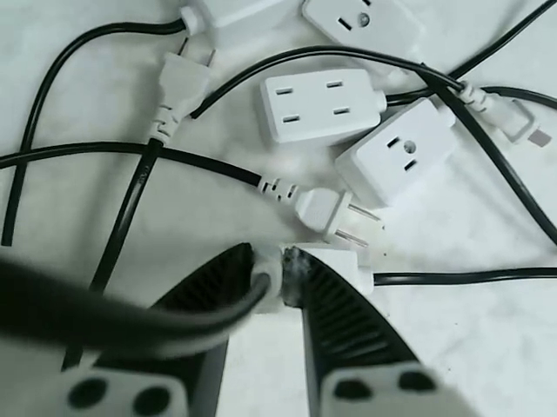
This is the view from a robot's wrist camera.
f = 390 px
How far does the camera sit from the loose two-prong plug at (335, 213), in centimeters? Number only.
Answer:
17.6
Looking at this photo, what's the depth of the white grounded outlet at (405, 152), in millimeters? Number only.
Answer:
175
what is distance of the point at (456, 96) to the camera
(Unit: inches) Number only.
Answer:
7.4
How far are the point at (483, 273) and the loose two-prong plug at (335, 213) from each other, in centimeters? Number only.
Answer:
7.7
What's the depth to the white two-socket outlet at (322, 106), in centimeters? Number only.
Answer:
16.7
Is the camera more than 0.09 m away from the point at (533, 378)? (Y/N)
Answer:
Y
